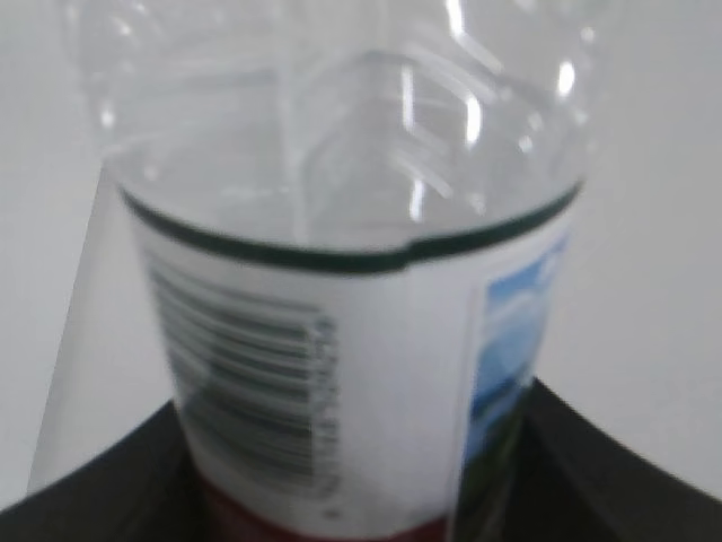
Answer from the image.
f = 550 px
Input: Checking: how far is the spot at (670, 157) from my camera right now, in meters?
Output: The camera sees the spot at (670, 157) at a depth of 0.258 meters.
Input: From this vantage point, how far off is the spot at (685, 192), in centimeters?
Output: In this image, the depth of the spot at (685, 192) is roughly 25.4 centimeters.
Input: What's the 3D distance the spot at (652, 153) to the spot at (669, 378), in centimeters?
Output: As the crow flies, the spot at (652, 153) to the spot at (669, 378) is 10.3 centimeters.
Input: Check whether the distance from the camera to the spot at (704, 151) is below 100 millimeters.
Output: No
